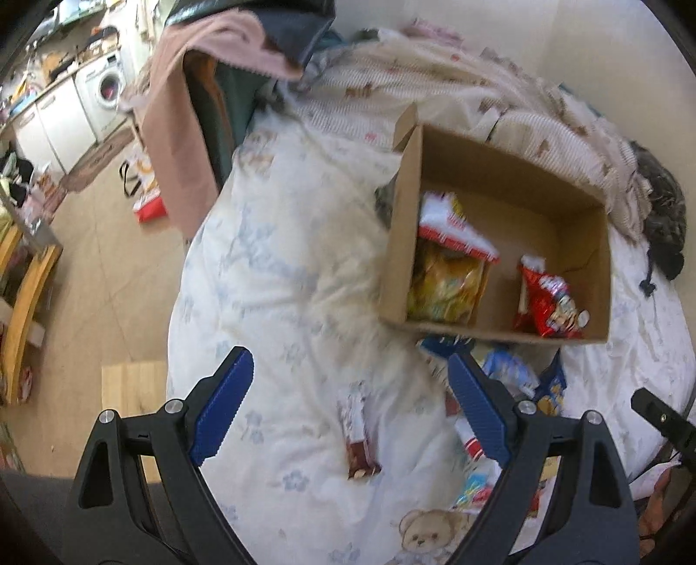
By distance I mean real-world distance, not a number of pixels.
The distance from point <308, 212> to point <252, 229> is 0.08 meters.
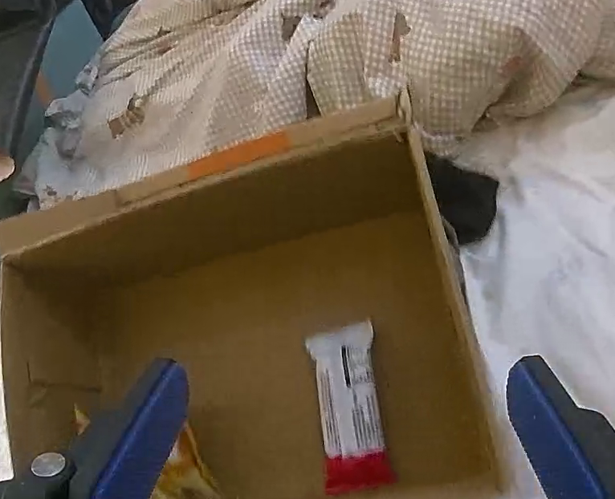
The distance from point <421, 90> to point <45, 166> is 0.61 meters.
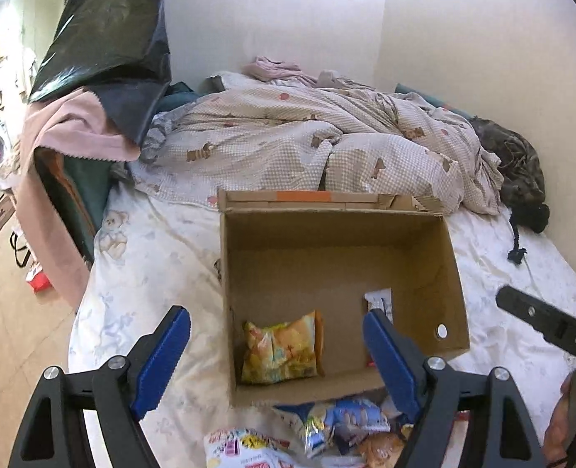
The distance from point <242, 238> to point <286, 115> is 0.44 meters.
